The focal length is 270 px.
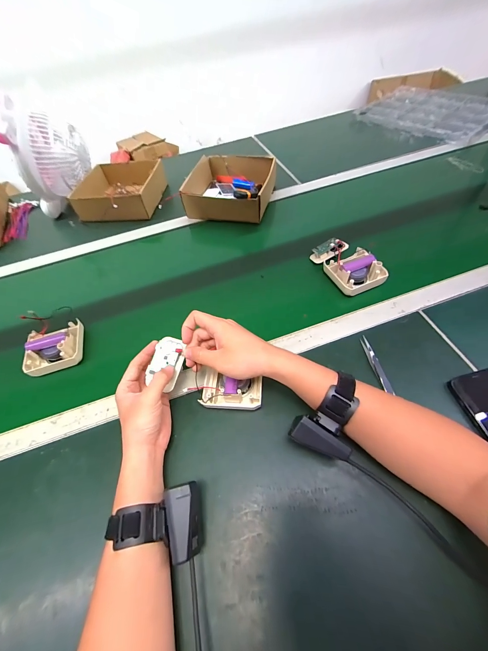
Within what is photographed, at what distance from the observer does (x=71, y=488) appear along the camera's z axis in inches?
14.20

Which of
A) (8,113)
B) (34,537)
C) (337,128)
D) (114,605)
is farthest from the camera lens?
(337,128)

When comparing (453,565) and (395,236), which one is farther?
(395,236)

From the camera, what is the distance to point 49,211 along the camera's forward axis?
2.383 feet

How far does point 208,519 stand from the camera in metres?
0.330

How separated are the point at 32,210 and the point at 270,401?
0.868 m

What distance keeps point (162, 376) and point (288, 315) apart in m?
0.329

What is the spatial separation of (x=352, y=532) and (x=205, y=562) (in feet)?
0.566

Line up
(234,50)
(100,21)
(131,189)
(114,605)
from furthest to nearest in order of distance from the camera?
(234,50) → (100,21) → (131,189) → (114,605)

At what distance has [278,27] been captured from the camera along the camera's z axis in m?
1.808

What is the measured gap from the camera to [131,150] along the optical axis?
152.7 cm

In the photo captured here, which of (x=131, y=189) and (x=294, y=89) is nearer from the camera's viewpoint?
(x=131, y=189)

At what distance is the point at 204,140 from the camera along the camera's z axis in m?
2.216

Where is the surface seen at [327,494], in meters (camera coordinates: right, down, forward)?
(0.105, 0.210, 0.334)

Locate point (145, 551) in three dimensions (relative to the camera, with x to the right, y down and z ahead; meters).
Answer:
(-0.101, 0.232, 0.275)

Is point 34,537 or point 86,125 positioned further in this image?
point 86,125

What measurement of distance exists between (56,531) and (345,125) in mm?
1277

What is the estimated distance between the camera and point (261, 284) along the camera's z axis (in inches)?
23.76

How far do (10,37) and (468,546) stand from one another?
264.0 cm

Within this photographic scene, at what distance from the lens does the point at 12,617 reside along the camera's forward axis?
0.970 feet

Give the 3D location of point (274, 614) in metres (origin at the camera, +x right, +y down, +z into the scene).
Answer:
(0.032, 0.304, 0.282)

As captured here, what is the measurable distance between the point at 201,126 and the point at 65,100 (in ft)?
3.072

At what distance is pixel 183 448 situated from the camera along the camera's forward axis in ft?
1.240
